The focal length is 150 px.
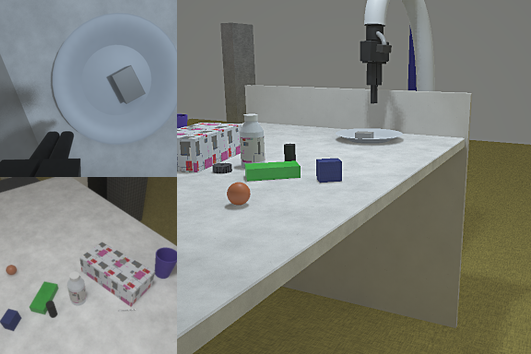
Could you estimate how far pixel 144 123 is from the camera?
0.821 ft

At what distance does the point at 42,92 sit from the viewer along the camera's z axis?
0.845ft

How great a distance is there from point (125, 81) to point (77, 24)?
121 mm

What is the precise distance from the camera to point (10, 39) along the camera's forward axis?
0.820ft

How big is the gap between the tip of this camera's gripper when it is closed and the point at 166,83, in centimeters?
19.0

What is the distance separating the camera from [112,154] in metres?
0.27

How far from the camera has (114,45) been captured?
249 mm

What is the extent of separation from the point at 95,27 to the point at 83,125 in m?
0.16

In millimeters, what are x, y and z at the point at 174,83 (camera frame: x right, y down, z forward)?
(139, -8, 243)

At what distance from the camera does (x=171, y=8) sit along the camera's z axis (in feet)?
0.82

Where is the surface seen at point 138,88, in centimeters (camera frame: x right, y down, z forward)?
(7.8, 0.0, 23.5)

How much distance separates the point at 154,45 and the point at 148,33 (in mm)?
22

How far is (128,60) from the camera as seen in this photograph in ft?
0.82

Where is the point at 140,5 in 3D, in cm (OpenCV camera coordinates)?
(8.6, -13.7, 24.9)

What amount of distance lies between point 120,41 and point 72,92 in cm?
11.4

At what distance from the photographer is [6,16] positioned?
24.7 centimetres

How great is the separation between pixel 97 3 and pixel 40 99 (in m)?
0.18

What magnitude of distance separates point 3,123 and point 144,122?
208mm

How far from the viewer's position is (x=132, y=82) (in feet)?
0.77
